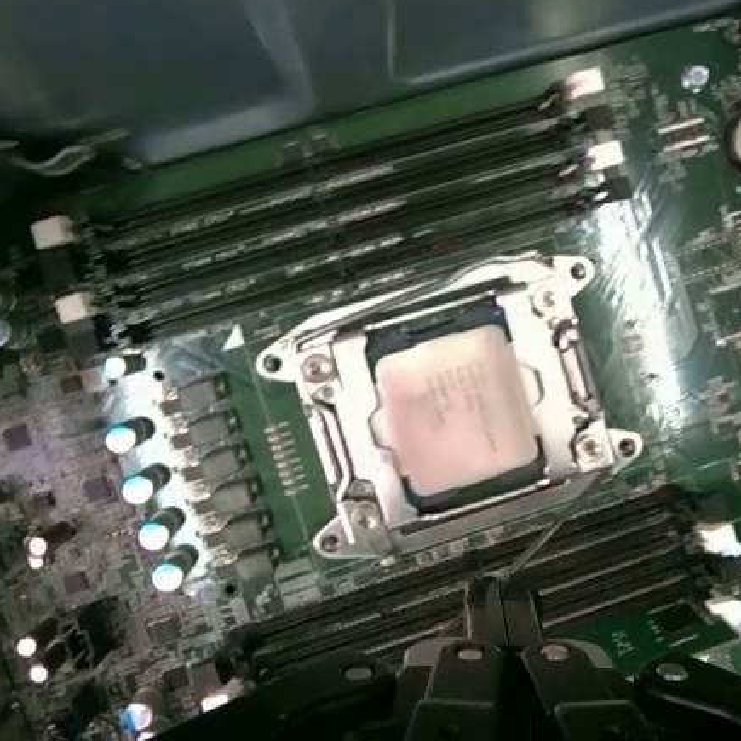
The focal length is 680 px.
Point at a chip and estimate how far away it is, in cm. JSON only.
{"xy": [455, 418], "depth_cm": 19.5}
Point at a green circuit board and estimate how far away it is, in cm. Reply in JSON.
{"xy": [731, 271], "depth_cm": 21.0}
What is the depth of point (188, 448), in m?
0.195
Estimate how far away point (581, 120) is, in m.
0.188
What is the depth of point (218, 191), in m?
0.190
